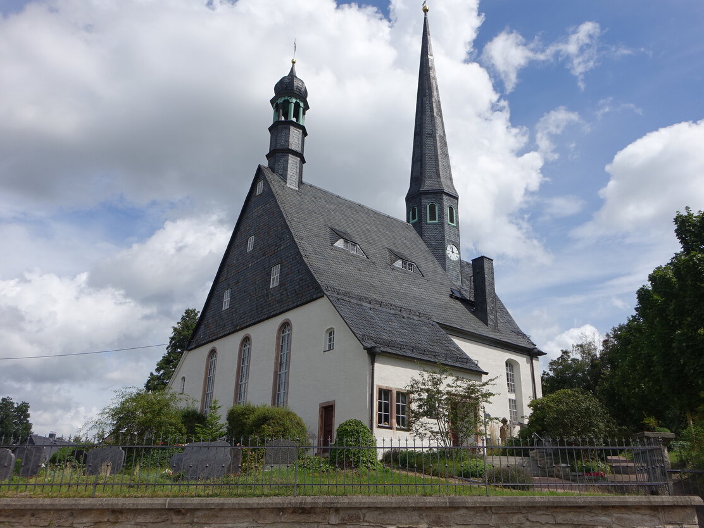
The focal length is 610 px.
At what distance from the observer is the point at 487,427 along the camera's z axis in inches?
854

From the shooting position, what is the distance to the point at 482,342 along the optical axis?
2548 cm

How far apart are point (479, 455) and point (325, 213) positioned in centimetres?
1739

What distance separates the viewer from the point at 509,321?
29.6 meters

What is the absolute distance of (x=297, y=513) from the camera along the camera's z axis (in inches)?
332

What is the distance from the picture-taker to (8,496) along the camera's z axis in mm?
8844

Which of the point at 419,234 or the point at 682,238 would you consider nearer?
the point at 682,238

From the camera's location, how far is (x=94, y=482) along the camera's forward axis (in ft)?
29.1

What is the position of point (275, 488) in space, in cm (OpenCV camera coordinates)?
(-111, 325, 886)

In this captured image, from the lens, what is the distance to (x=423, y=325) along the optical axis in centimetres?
2250

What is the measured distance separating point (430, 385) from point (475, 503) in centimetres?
852

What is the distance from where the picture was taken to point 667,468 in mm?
10009

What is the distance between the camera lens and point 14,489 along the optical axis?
9055 millimetres

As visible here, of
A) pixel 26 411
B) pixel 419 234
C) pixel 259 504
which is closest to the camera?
pixel 259 504

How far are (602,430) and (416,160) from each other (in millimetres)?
19739

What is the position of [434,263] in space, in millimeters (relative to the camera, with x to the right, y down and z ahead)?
(4045, -17, 29800)

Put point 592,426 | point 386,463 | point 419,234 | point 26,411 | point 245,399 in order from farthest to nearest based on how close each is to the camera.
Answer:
1. point 26,411
2. point 419,234
3. point 245,399
4. point 592,426
5. point 386,463

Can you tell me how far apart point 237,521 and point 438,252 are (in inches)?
937

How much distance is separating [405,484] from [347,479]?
914 mm

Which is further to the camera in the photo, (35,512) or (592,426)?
(592,426)

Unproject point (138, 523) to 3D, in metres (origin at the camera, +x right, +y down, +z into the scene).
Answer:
(-2.90, 3.53, 8.35)

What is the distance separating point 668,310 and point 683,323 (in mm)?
1018
